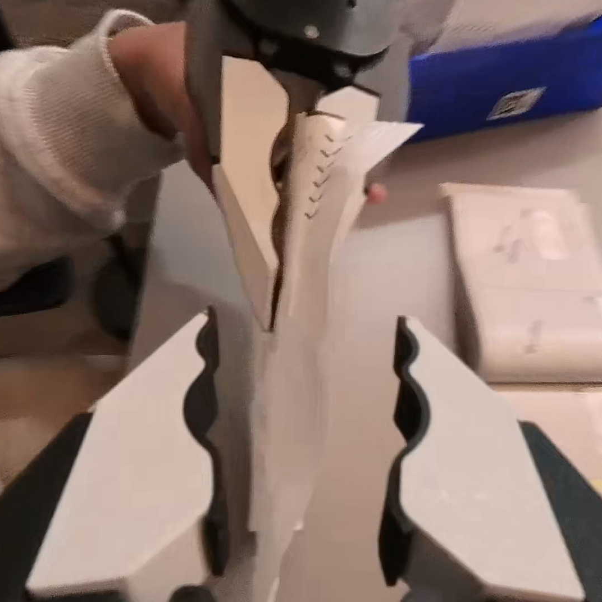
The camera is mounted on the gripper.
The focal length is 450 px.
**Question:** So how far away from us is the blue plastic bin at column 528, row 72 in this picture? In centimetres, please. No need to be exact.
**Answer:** around 40 cm

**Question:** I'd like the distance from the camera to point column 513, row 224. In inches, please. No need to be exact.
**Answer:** around 16 in

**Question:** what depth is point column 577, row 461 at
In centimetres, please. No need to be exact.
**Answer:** around 32 cm

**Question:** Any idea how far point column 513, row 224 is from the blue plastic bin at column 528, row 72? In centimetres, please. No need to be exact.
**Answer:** around 12 cm

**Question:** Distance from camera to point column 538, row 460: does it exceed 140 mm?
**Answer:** no

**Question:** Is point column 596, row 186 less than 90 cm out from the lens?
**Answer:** yes

